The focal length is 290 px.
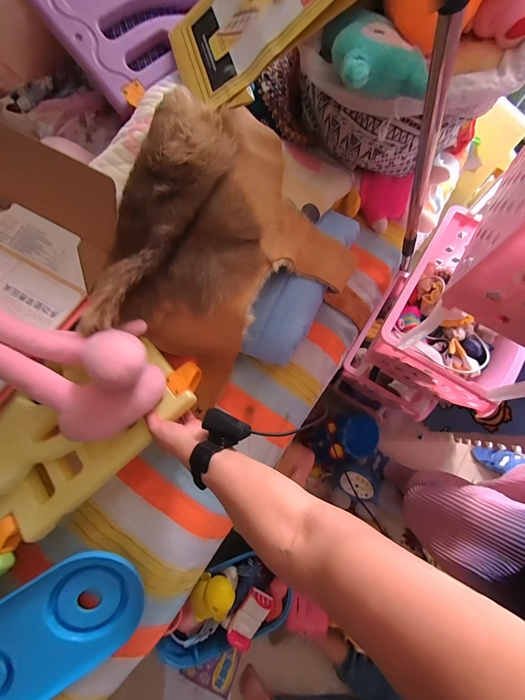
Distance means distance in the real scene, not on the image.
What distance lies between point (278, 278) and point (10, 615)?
72.8 cm

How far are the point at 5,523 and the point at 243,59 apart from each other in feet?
2.86

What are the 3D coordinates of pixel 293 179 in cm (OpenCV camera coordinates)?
(5.8, -32.3, 54.3)

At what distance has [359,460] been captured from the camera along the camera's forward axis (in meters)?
1.07

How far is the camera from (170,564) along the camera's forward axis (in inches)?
22.37

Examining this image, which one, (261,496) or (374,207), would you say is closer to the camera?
(261,496)

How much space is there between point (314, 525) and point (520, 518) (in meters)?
0.50

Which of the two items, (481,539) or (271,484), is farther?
(481,539)

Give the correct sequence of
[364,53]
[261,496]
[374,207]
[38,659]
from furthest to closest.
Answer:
[374,207] → [38,659] → [364,53] → [261,496]

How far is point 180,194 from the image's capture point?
481 mm

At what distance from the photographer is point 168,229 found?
1.552 ft

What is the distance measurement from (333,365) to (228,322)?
29.8 centimetres

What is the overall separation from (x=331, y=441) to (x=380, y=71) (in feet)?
3.14

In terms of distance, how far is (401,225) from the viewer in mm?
744

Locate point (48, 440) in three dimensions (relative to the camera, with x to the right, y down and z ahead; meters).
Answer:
(-0.355, 0.150, 0.474)

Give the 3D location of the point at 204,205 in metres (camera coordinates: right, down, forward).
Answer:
(-0.098, -0.245, 0.484)

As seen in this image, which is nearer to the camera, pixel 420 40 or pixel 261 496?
pixel 261 496

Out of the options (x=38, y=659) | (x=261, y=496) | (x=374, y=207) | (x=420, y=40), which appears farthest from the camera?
(x=374, y=207)

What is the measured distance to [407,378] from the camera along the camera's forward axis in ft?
1.95

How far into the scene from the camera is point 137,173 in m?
0.48

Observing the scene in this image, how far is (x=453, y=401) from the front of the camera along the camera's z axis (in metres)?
0.57

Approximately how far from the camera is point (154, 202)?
478 millimetres

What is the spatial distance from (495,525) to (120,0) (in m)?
1.23
